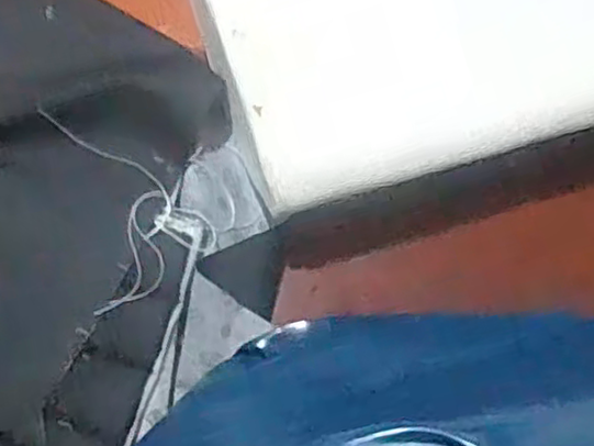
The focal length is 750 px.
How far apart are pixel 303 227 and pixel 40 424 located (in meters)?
0.283

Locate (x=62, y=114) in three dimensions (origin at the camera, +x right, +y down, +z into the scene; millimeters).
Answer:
(-224, -102, 695)

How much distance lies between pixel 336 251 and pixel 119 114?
243 mm

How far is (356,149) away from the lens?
67.7 cm

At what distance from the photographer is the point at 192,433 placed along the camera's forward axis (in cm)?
62.2

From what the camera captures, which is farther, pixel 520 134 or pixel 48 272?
pixel 520 134

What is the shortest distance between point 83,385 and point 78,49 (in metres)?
0.319

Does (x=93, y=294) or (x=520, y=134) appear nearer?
(x=93, y=294)

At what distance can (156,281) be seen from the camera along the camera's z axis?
651mm

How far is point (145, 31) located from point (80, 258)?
241 mm

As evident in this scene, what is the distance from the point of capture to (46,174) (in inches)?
26.62

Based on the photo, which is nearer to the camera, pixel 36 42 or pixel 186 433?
pixel 186 433

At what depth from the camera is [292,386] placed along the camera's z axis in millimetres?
633

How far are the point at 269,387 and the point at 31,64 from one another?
0.375 metres

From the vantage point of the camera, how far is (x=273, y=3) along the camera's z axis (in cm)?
68.1

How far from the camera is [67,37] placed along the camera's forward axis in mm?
714

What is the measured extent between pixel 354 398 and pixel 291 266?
0.137 m

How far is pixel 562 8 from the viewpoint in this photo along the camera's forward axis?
28.50 inches

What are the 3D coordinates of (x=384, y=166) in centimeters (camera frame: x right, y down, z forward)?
(7.8, -5.2, 68.9)

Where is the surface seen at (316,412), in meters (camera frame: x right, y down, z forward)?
(0.014, 0.148, 0.622)

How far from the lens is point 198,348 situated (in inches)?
25.45
